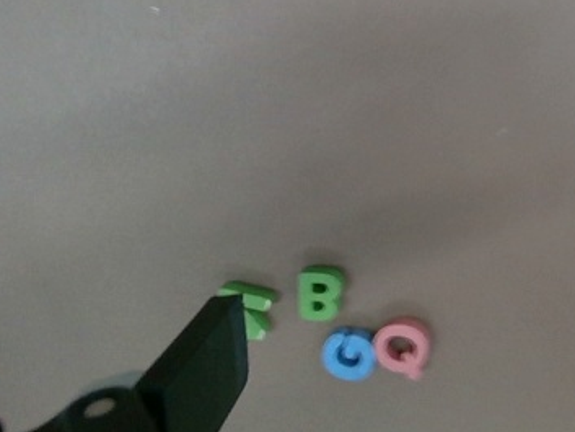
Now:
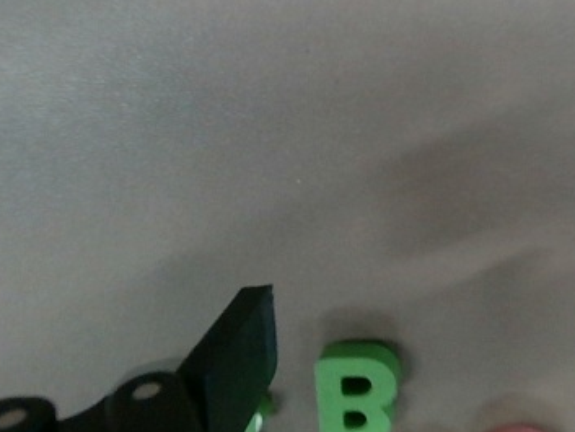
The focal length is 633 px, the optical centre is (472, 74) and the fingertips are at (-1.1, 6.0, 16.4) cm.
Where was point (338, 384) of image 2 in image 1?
[310, 287]
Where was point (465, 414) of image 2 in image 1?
[379, 308]
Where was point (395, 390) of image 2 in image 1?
[340, 292]
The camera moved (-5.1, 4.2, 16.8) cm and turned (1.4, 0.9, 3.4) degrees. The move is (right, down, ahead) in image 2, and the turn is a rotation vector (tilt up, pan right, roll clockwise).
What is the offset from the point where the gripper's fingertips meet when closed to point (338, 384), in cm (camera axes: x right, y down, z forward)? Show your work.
Match in image 1: (310, 287)
Lens distortion: small
Without the rotation = (310, 287) rotated by (-1.4, -0.9, -3.4) degrees = (311, 315)
Shift in y = 315 - 384 = -69 px
Pixels from centre = 315 - 74 = 241 px
Depth = (focal length * move down - pixels from centre * move ahead) / shift = (633 * 4.2 - 241 * 16.8) / (-69) = (2658.6 - 4048.8) / (-69) = -1390.2 / (-69) = 20.1 cm
Right of the camera ≈ -4.3 cm
Down from the camera ≈ 10.0 cm
Offset = (right, down, depth) - fingertips = (-4.3, 10.0, 20.1) - (-1.1, 6.0, 16.4) = (-3.2, 4.0, 3.7) cm
Between the fingers? no
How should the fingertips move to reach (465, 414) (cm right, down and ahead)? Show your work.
Match in image 1: (379, 308)
Lens distortion: small
Without the rotation = (379, 308) rotated by (-1.4, -0.9, -3.4) degrees = (383, 332)
Shift in x = 383 - 465 = -82 px
Pixels from centre = 383 - 472 = -89 px
Depth = (focal length * move right - pixels from centre * move ahead) / shift = (633 * (-5.1) - (-89) * 16.8) / (-82) = (-3228.3 - (-1495.2)) / (-82) = -1733.1 / (-82) = 21.1 cm
Right of the camera ≈ -0.3 cm
Down from the camera ≈ 11.5 cm
Offset = (right, down, depth) - fingertips = (-0.3, 11.5, 21.1) - (-1.1, 6.0, 16.4) = (0.8, 5.5, 4.7) cm
Between the fingers? no
